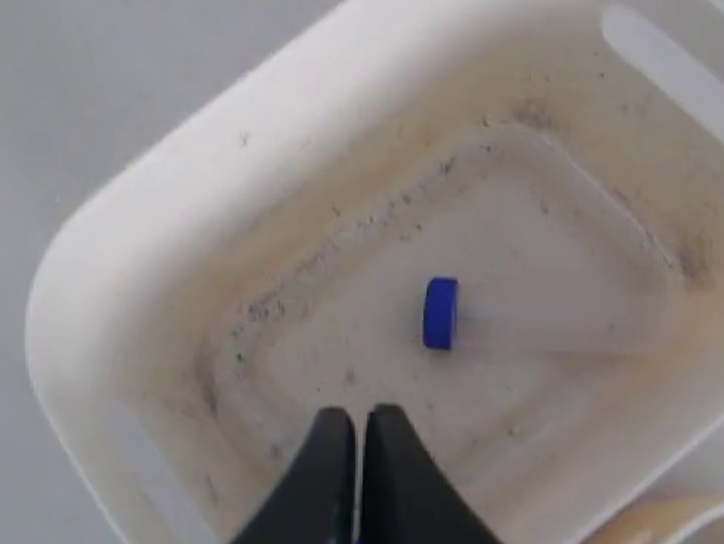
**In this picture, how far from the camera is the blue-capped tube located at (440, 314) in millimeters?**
332 mm

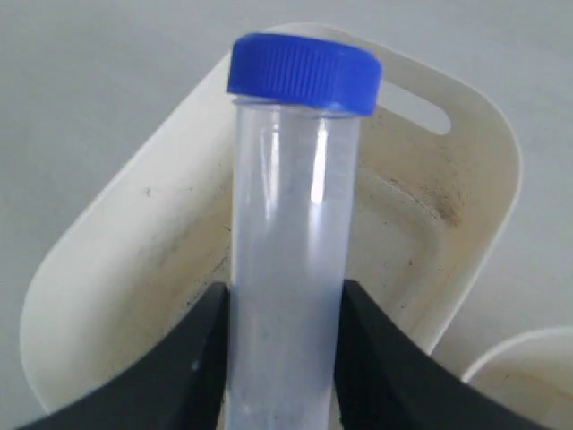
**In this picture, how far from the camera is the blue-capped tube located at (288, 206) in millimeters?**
92 mm

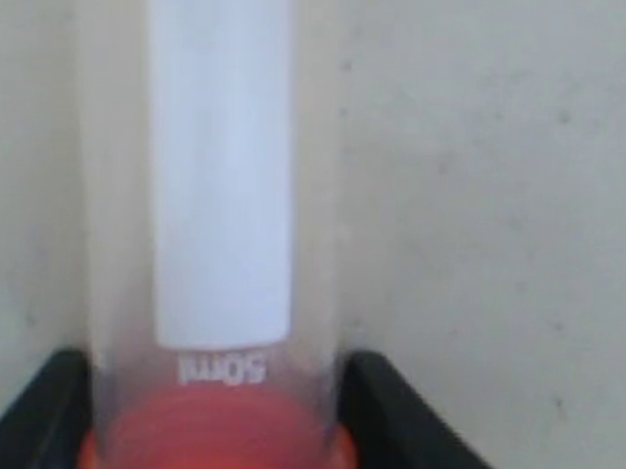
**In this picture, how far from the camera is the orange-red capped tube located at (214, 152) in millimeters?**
102 mm

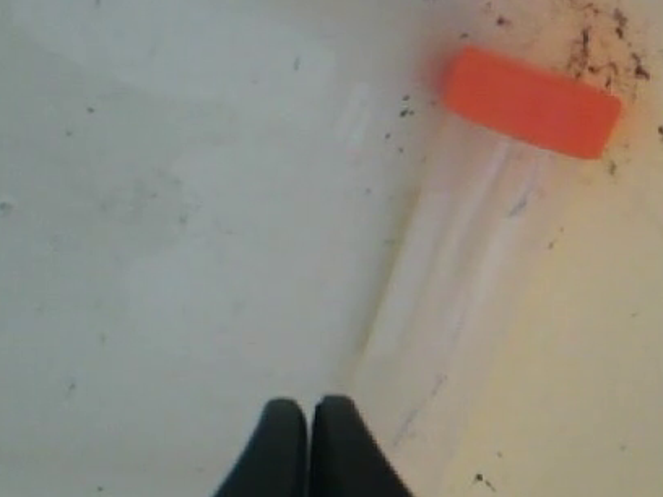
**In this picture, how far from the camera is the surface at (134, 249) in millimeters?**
158 mm

